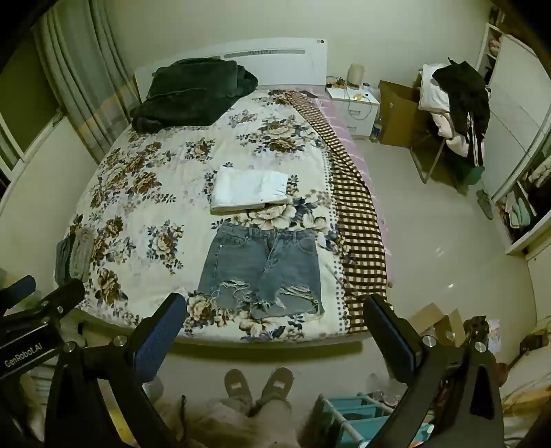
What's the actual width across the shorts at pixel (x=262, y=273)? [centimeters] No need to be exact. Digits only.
45
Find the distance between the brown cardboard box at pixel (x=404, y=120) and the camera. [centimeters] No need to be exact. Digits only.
161
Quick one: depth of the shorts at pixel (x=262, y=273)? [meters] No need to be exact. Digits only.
0.79
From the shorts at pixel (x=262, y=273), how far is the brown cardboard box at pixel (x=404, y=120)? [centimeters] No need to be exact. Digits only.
205
